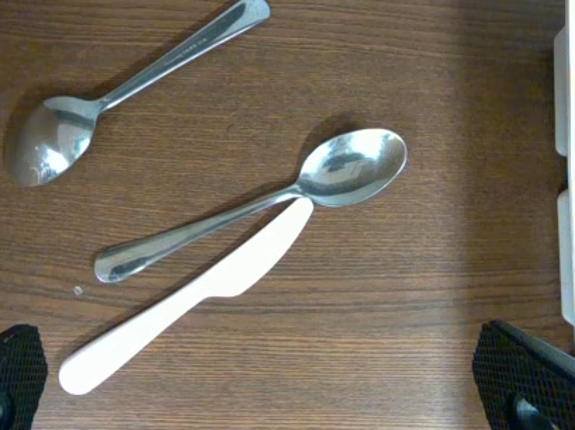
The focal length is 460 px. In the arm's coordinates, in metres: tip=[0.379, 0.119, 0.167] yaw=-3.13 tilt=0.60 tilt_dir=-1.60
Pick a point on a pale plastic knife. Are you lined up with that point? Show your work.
Pale plastic knife: at (225, 281)
Spot straight below the gripper: (252, 285)
Gap right in the image ≈ -0.016 m
Gap up in the image ≈ 0.002 m
Image right, in the arm's axes = (cos(yaw), sin(yaw)) = (cos(-3.13), sin(-3.13)) = (-1.000, -0.012)
Image up, in the arm's axes = (-sin(yaw), cos(yaw)) = (0.012, -1.000)
Move = gap right × image right + gap up × image up = -0.016 × (-1.000, -0.012) + 0.002 × (0.012, -1.000) = (0.016, -0.002) m
New position = tip + move = (0.379, 0.119) + (0.016, -0.002) = (0.395, 0.117) m
Length of the move = √(0.016² + (-0.002)²) = 0.016 m
Lined up (within 0.02 m)? 0.016 < 0.02, so yes
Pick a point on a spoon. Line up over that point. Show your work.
Spoon: at (356, 162)
Spot straight below the gripper: (252, 285)
Gap right in the image ≈ 0.062 m
Gap up in the image ≈ 0.074 m
Image right, in the arm's axes = (cos(yaw), sin(yaw)) = (cos(-3.13), sin(-3.13)) = (-1.000, -0.012)
Image up, in the arm's axes = (-sin(yaw), cos(yaw)) = (0.012, -1.000)
Move = gap right × image right + gap up × image up = 0.062 × (-1.000, -0.012) + 0.074 × (0.012, -1.000) = (-0.061, -0.075) m
New position = tip + move = (0.379, 0.119) + (-0.061, -0.075) = (0.318, 0.044) m
Length of the move = √((-0.061)² + (-0.075)²) = 0.097 m
Already lined up (within 0.02 m)? 0.097 ≥ 0.02, so no
